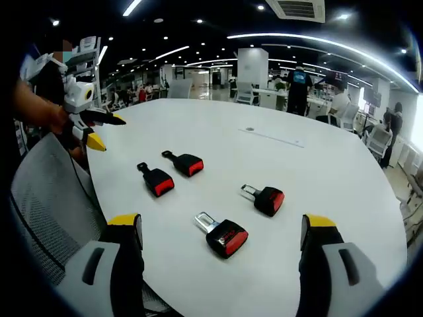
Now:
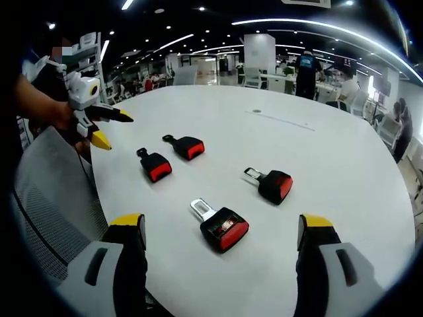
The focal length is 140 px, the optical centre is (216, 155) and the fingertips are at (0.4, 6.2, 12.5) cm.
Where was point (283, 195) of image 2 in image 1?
[276, 208]
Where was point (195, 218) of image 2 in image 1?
[200, 230]
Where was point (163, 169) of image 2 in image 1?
[166, 185]
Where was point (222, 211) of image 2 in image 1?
[224, 222]
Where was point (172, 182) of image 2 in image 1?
[175, 197]
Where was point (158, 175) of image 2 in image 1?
[162, 190]
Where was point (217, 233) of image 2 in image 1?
[223, 241]
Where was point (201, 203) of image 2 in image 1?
[204, 216]
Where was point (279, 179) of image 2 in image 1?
[272, 194]
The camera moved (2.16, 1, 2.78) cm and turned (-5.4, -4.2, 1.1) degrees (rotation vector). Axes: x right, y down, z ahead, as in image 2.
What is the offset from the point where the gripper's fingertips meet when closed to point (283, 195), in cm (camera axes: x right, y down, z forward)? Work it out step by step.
In image 1: (276, 208)
Lens distortion: too large to triangulate
Depth by eye ≈ 19.8 cm
Right of the camera ≈ 10.8 cm
Down from the camera ≈ 6.2 cm
From the fingertips = (right, down, depth) - fingertips = (10.8, 6.2, 19.8) - (0.4, 6.2, 12.5) = (10.4, 0.0, 7.3) cm
Between the fingers? no
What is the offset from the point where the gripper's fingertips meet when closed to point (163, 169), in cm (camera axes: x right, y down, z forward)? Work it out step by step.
In image 1: (166, 185)
Lens distortion: small
Without the rotation = (166, 185) rotated by (5.4, 4.2, -1.1) degrees = (178, 172)
Parallax in x = 178 - 163 = 15 px
Pixels from centre = 178 - 216 = -38 px
Depth = (focal length × move right - pixels from centre × move ahead) / parallax = (140 × 2.16 - (-38) × 2.78) / 15 = (302.4 - (-105.64)) / 15 = 408.04 / 15 = 27.2 cm
Right of the camera ≈ -10.8 cm
Down from the camera ≈ 2.8 cm
From the fingertips = (right, down, depth) - fingertips = (-10.8, 2.8, 27.2) - (0.4, 6.2, 12.5) = (-11.2, -3.4, 14.7) cm
Between the fingers? no
